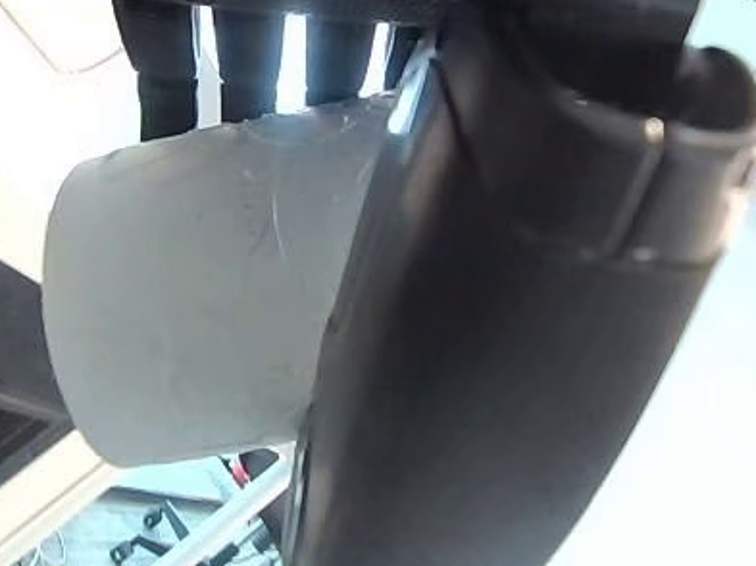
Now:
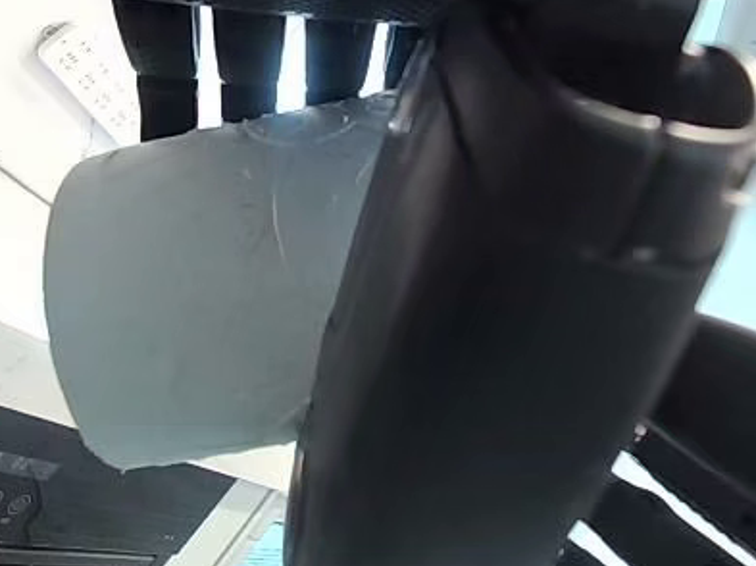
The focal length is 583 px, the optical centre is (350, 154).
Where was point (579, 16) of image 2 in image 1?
on the gripper
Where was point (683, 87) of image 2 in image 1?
on the gripper
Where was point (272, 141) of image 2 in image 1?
on the gripper
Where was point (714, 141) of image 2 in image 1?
on the gripper
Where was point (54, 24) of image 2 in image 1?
out of view
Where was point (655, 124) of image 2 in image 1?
on the gripper
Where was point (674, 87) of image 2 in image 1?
on the gripper
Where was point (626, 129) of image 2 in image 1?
on the gripper
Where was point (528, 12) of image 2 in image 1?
on the gripper
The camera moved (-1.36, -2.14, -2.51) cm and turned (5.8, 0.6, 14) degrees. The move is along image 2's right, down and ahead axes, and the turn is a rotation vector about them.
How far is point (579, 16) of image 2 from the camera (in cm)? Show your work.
Match in image 1: it moves with the camera, so can't triangulate
Estimated depth ~ 5.2 cm
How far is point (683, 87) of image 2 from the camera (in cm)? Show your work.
Match in image 1: it moves with the camera, so can't triangulate
Estimated depth ~ 5.3 cm
